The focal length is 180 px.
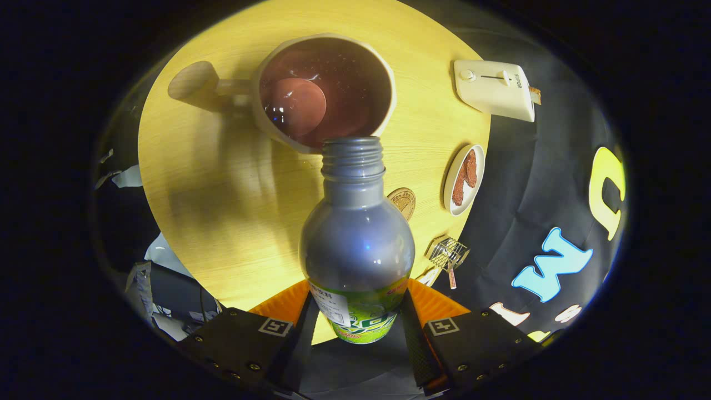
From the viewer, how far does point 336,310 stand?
8.5 centimetres

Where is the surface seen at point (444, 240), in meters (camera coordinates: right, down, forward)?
(0.233, 0.107, 0.459)

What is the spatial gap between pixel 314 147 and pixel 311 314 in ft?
0.406

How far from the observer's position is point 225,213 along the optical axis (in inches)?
6.85

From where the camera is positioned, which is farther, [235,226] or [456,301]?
[456,301]

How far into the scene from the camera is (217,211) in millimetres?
168

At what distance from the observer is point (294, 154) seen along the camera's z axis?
0.616 feet

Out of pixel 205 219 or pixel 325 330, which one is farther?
pixel 325 330

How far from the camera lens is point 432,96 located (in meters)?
0.254

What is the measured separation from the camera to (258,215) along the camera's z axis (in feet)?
0.645

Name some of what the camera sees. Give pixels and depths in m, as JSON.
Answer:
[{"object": "small oval dish", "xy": [464, 179], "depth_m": 0.410}, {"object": "cup", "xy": [325, 89], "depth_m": 0.156}, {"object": "bottle", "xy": [357, 244], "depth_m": 0.072}, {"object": "round wooden table", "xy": [223, 223], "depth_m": 0.176}, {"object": "round coaster", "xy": [404, 200], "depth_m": 0.323}]

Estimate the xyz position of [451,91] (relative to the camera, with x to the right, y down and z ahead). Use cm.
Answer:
(19.1, -28.0, 27.0)

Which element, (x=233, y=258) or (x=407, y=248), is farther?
(x=233, y=258)

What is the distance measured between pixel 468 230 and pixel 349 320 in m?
0.724

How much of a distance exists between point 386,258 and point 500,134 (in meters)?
0.703

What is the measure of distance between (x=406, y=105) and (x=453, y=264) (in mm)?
436

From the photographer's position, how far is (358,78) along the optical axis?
0.115 metres

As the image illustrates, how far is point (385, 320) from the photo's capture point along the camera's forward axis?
3.89 inches
